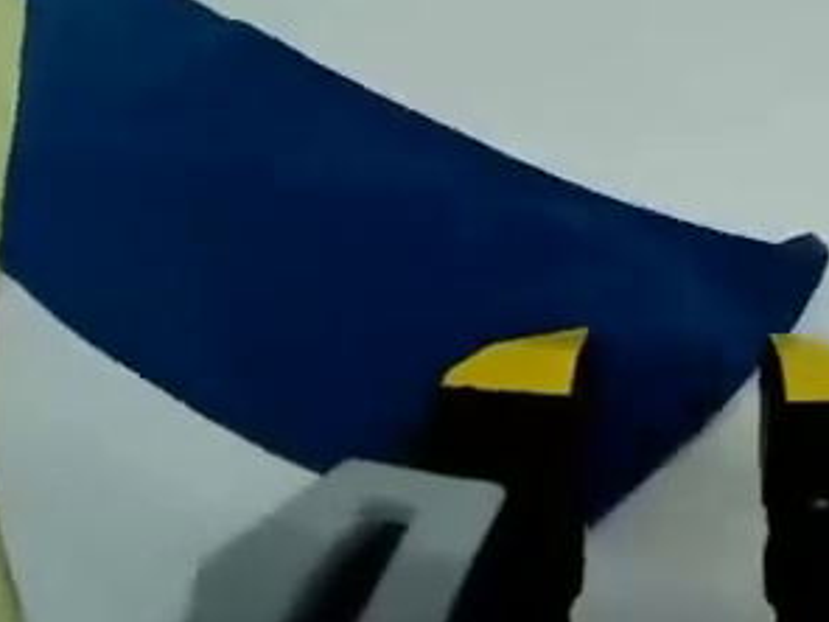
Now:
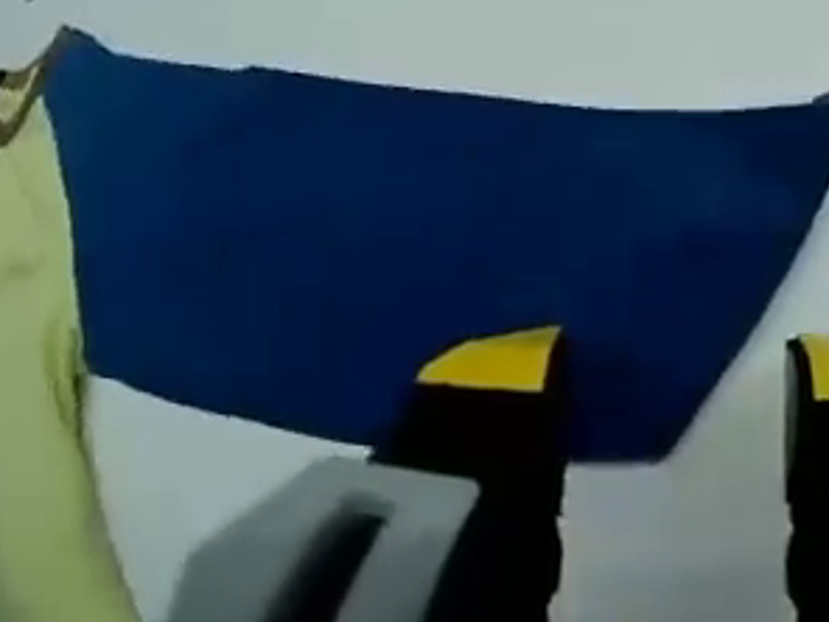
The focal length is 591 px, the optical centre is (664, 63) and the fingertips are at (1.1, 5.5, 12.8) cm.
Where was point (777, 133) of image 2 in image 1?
[746, 261]
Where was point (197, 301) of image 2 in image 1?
[122, 239]
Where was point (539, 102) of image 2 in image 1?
[511, 156]
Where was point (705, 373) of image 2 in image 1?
[643, 464]
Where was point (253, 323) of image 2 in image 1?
[175, 285]
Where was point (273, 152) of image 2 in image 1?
[237, 117]
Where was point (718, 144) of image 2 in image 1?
[690, 247]
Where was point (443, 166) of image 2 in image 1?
[407, 189]
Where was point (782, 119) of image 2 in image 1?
[754, 250]
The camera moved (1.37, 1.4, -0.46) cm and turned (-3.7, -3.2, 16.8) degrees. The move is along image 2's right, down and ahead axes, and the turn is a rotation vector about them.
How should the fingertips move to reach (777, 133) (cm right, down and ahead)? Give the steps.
Match in image 1: (746, 261)
Lens distortion: too large to triangulate
Depth by eye ≈ 15.8 cm
Right of the camera = (x − centre x) × depth / focal length = (777 − 664) × 15.8 / 591 = 3.0 cm
Down from the camera = (y − centre y) × depth / focal length = (133 − 63) × 15.8 / 591 = 1.9 cm
From the fingertips = (right, down, depth) − fingertips = (3.0, 1.9, 15.8) − (1.1, 5.5, 12.8) = (1.9, -3.6, 3.0) cm
Would the fingertips close on that exact spot? no
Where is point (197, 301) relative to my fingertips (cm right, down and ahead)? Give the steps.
Match in image 1: (122, 239)
Lens distortion: too large to triangulate
Depth by eye ≈ 14.1 cm
Right of the camera ≈ -15.8 cm
Down from the camera ≈ 8.0 cm
From the fingertips = (right, down, depth) − fingertips = (-15.8, 8.0, 14.1) − (1.1, 5.5, 12.8) = (-16.9, 2.5, 1.3) cm
Would the fingertips close on that exact spot? no
